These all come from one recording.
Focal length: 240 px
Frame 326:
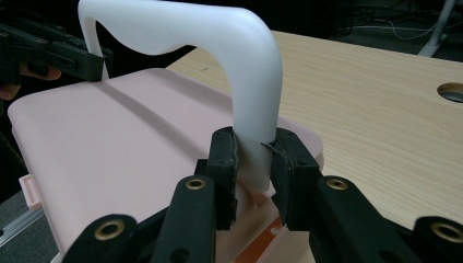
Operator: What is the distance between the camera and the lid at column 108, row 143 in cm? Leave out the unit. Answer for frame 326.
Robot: 15.7
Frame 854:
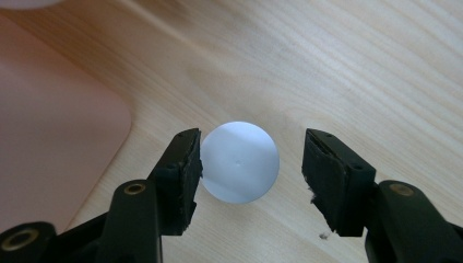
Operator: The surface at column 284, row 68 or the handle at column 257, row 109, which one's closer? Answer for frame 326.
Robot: handle at column 257, row 109
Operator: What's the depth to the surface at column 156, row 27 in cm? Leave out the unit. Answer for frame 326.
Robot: 10.1
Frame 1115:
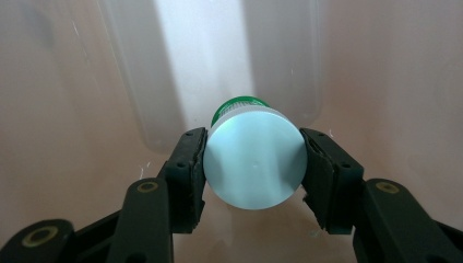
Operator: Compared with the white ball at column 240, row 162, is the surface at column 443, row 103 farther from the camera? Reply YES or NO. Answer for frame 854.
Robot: YES
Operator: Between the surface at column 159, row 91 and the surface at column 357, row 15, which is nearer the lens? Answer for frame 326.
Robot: surface at column 159, row 91
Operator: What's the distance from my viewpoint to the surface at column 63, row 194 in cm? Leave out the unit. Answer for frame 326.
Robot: 10.4
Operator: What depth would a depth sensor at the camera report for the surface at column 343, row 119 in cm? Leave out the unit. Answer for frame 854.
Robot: 16.9
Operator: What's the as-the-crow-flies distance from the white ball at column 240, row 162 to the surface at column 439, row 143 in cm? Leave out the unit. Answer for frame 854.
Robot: 15.7
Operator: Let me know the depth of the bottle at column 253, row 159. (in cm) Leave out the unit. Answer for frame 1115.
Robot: 7.6
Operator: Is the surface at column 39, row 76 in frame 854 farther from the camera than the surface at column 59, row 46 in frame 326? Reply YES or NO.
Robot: NO
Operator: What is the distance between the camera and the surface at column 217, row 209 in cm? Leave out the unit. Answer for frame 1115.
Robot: 20.3
